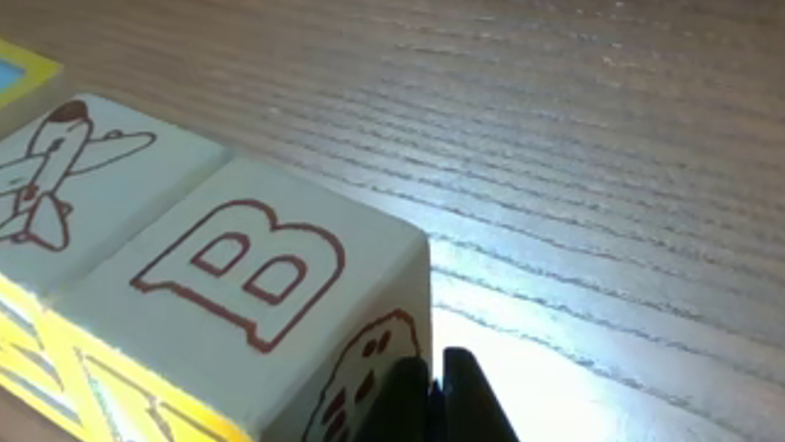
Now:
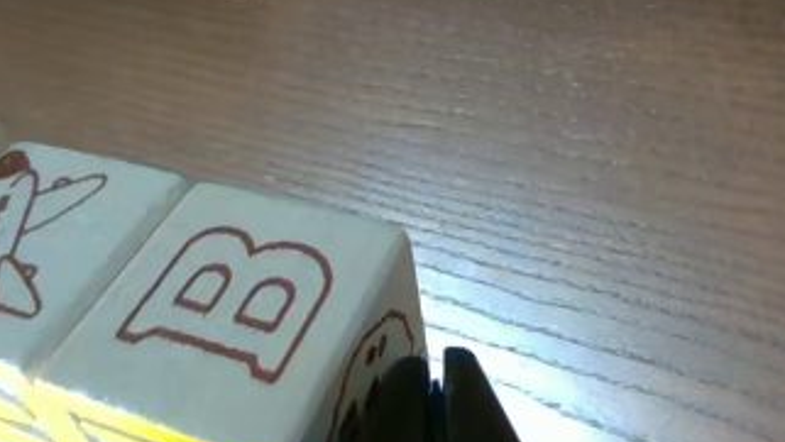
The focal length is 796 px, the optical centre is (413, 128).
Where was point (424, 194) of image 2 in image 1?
[445, 129]
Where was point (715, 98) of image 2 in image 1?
[783, 22]
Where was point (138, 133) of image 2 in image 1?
[131, 61]
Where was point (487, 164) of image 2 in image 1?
[517, 97]
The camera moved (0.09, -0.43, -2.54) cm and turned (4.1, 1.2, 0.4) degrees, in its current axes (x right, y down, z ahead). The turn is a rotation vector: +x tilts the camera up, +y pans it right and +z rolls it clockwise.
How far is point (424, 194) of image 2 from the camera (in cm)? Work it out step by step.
Match in image 1: (445, 129)
Lens distortion: small
With the camera's turn undone = (445, 129) rotated by (-4.1, -1.2, -0.4) degrees = (429, 186)
Parallax in y = 186 - 194 = -8 px, too small to triangulate
Depth ~ 23.9 cm
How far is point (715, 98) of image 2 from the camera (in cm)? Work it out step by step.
Match in image 1: (783, 22)
Lens distortion: small
With the camera's turn undone = (783, 22) rotated by (-4.1, -1.2, -0.4) degrees = (760, 78)
Parallax in x = 760 - 715 = 45 px
Pixels from centre = 760 - 413 = 347 px
Depth = (focal length * move right - pixels from centre * move ahead) / parallax = (796 * 0.09 - 347 * (-2.54)) / 45 = (71.64 - (-881.38)) / 45 = 953.02 / 45 = 21.2 cm
